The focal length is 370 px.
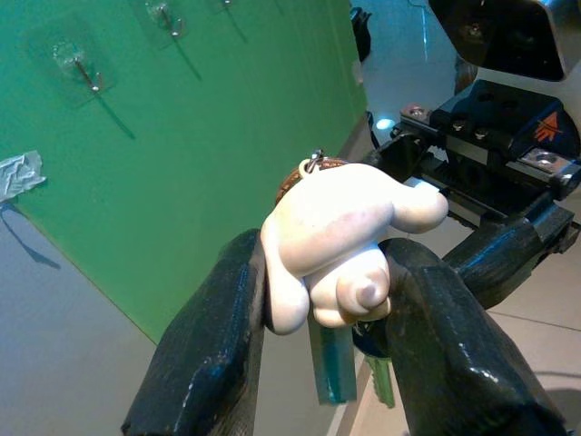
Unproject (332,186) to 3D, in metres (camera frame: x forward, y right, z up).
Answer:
(0.088, 0.009, 0.007)

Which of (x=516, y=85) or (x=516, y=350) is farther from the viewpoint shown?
(x=516, y=85)

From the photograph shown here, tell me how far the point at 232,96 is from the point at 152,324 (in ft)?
0.883

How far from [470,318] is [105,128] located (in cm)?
32.6

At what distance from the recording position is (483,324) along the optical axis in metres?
0.064

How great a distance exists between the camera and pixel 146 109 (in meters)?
0.344

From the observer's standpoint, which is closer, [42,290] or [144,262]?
[42,290]

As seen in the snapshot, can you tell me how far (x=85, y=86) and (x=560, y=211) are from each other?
32.5 cm

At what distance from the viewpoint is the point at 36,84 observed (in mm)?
267

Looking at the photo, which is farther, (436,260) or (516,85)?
(516,85)

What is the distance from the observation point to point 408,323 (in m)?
0.077

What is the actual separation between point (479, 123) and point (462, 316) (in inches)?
3.68

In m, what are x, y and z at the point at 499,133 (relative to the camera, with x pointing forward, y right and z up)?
(0.126, 0.070, 0.029)

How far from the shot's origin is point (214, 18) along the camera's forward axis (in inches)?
15.92

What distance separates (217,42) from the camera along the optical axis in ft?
1.348

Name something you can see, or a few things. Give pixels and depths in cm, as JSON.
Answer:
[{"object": "white figurine keychain", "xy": [338, 244], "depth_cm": 8.4}]

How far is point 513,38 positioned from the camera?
0.355ft

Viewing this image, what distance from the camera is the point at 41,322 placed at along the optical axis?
290 millimetres
